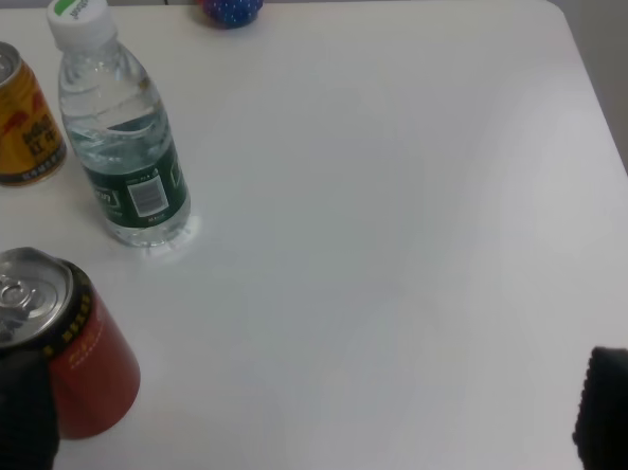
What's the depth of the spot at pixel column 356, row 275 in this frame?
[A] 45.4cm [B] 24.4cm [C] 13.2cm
A
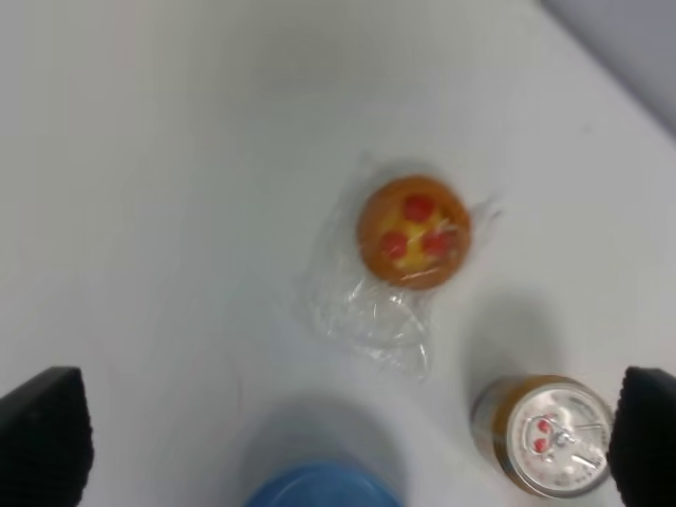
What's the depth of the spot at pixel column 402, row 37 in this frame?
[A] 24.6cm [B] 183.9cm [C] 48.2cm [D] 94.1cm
C
